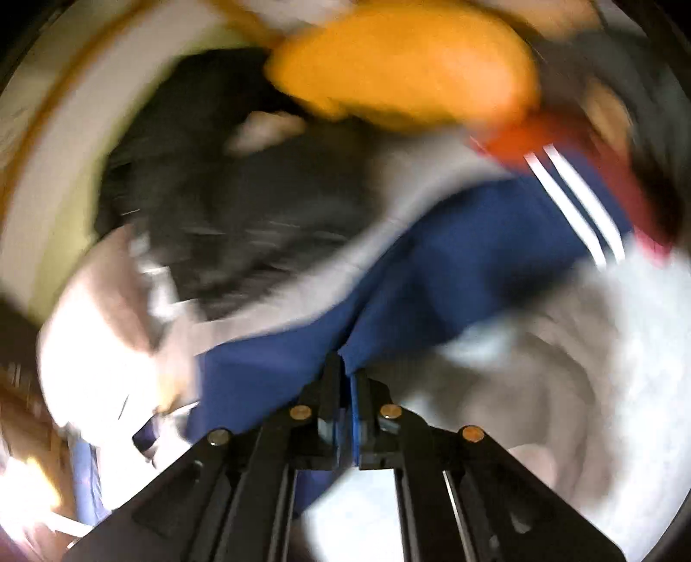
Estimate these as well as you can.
For the point at <538, 225> and the point at <221, 257>, which is farther from the camera?
the point at <221, 257>

Work out how far the point at <132, 221> is from the point at <334, 188>. [centimetres] No need to be exact.
70 cm

How far is the point at <453, 180> away from the point at <221, 257>? [centimetres] No need to be exact.
25 cm

